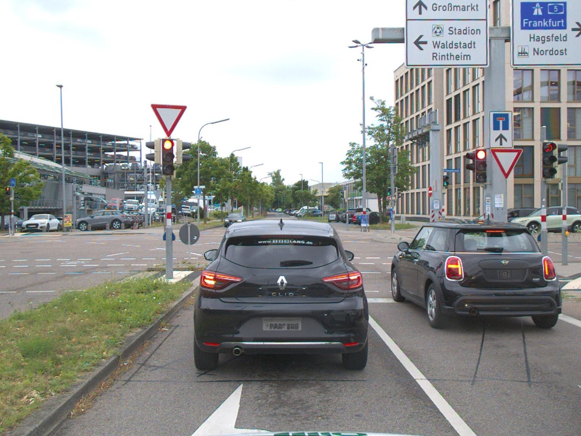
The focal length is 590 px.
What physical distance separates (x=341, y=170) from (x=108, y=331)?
2138 inches

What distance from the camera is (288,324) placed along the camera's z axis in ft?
17.3

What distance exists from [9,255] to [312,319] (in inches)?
761

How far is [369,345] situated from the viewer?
5416 mm

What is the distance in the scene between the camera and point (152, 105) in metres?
13.5

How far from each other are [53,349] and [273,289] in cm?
228

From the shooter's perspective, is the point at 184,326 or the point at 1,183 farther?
the point at 1,183

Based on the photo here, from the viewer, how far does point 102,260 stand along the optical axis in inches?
771

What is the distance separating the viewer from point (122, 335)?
6652mm

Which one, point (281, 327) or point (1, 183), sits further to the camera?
point (1, 183)

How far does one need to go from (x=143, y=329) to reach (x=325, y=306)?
2.86 metres

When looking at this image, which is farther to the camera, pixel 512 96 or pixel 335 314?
pixel 512 96

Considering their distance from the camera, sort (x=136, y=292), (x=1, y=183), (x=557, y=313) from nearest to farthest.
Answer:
(x=557, y=313) < (x=136, y=292) < (x=1, y=183)

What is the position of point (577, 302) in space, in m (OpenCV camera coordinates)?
(4.99, 1.40, 10.21)

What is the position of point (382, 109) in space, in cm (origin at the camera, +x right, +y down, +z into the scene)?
(904, -1016, 5735)

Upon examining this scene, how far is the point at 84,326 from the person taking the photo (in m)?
6.93

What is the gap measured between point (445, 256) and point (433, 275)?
338 mm

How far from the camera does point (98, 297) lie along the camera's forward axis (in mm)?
9098

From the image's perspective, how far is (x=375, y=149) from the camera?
57.0 m

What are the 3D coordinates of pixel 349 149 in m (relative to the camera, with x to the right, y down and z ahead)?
(5.76, -6.35, 57.27)

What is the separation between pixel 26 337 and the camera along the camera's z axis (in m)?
6.58

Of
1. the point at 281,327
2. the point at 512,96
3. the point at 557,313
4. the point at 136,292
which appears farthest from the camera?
the point at 512,96

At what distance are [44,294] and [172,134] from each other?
4516 mm
